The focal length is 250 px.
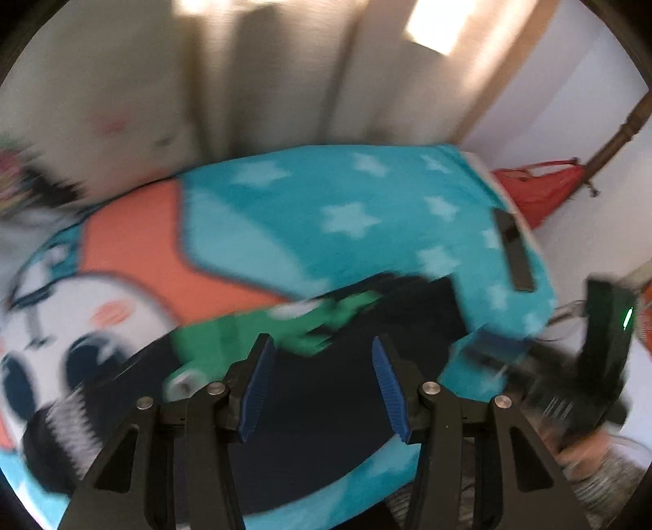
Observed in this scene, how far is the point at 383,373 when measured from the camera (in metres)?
0.092

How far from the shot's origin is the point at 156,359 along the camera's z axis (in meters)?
0.152

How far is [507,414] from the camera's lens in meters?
0.054

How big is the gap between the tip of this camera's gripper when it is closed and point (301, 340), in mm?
71

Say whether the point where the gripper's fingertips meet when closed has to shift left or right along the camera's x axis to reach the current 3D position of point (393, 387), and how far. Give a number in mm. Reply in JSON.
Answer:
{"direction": "right", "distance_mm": 25}

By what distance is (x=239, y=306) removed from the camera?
0.671 feet

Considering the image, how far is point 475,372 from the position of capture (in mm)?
231

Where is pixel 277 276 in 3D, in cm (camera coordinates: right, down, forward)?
(-4.2, 0.3, 22.5)

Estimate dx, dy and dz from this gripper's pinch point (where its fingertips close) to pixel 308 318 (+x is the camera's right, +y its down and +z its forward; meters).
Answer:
(-0.012, 0.002, 0.072)

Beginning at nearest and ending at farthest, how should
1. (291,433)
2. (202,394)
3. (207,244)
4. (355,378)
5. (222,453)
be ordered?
(222,453) → (202,394) → (291,433) → (355,378) → (207,244)

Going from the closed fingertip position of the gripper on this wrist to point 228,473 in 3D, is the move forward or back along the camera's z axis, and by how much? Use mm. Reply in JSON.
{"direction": "back", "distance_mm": 83}

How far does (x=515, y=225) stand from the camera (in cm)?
37.8

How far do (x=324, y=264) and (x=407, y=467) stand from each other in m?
0.217

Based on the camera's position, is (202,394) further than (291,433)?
No

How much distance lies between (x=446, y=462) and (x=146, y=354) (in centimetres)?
20.2

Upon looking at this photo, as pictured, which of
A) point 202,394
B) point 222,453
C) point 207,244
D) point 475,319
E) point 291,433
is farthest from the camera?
point 475,319

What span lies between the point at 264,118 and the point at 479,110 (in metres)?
0.423

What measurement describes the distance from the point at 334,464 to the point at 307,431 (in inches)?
1.47

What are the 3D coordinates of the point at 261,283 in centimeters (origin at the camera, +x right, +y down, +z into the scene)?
(-5.6, 0.9, 21.8)

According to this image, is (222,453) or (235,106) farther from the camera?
(235,106)

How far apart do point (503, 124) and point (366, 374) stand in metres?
0.917

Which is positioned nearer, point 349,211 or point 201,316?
point 201,316

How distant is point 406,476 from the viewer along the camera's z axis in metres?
0.168

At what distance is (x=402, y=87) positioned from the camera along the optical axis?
293 millimetres

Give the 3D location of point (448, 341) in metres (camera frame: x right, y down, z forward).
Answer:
(0.116, 0.063, 0.206)

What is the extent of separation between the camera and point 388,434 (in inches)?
6.73

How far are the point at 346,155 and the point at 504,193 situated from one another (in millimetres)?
404
